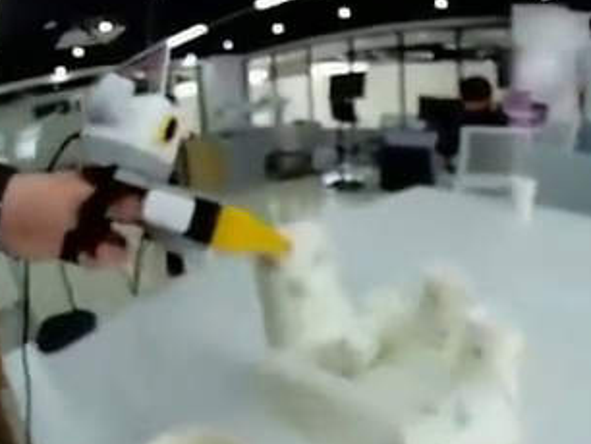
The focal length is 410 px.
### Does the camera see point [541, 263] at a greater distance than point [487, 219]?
no

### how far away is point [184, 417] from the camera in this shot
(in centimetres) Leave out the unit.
34.2

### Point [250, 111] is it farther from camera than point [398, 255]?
yes

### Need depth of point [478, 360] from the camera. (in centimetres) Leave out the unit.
30.2

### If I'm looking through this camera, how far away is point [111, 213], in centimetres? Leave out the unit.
27.3

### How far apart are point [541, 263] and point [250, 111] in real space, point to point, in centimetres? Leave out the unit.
535.0

